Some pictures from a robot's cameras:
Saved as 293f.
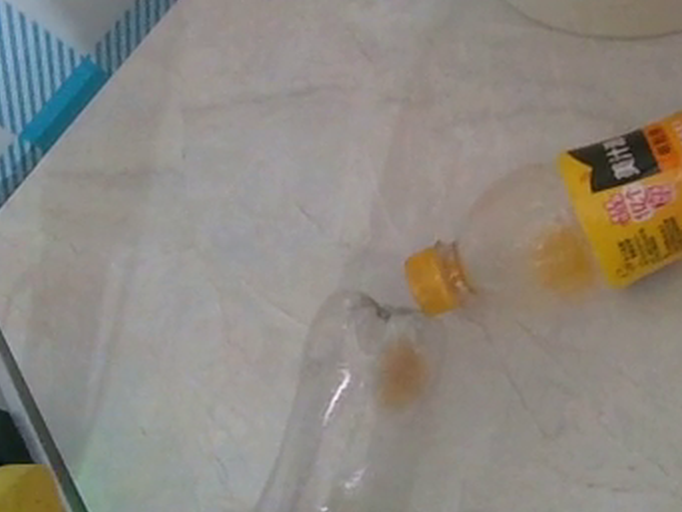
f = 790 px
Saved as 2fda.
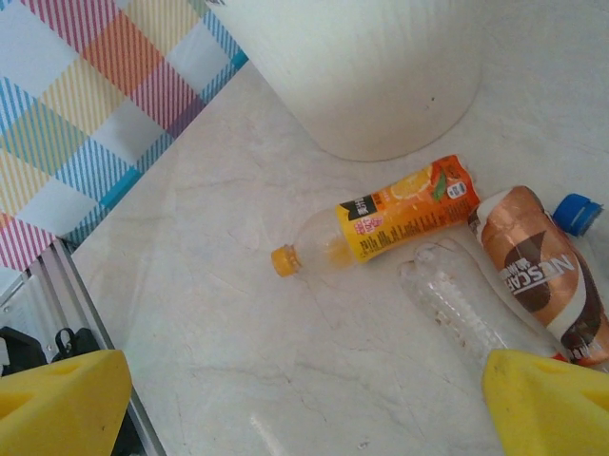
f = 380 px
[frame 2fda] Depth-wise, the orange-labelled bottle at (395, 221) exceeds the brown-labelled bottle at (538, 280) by 69 mm.
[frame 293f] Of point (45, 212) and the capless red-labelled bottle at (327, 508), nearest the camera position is the capless red-labelled bottle at (327, 508).
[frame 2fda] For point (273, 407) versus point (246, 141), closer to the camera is point (273, 407).
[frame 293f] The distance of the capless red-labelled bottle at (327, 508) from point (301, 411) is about 46 mm.
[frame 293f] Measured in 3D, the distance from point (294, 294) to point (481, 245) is 131 mm.
